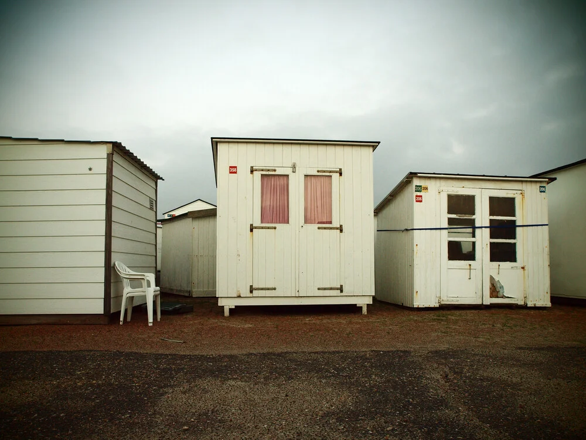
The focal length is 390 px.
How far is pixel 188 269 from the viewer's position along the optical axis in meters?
10.8

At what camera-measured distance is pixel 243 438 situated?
2.39 meters

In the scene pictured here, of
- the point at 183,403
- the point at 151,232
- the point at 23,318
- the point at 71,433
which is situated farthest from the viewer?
the point at 151,232

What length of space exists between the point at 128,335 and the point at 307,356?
2.57 metres

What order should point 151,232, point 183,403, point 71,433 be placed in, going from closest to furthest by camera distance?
1. point 71,433
2. point 183,403
3. point 151,232

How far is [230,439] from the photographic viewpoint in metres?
2.37

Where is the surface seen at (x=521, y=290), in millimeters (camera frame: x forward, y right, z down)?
(7988, 4659, 1426)

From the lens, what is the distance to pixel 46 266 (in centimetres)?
608

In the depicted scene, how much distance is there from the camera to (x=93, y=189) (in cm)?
620

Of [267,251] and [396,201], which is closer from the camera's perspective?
[267,251]

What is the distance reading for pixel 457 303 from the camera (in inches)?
305

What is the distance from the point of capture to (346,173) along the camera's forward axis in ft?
23.7

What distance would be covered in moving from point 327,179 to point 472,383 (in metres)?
4.51

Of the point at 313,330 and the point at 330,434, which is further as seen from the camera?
the point at 313,330

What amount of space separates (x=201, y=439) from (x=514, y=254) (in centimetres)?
763

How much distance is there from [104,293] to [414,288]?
220 inches

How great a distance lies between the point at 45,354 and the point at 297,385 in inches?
113

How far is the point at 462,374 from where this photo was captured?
3568mm

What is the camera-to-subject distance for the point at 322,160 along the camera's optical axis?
7.21 metres

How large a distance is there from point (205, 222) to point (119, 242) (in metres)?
4.16

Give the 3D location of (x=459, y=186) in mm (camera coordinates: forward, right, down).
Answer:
(7992, 3384, -686)

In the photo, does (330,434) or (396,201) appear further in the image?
(396,201)

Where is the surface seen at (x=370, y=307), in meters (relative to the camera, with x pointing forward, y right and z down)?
(8.54, 1.68, 1.91)
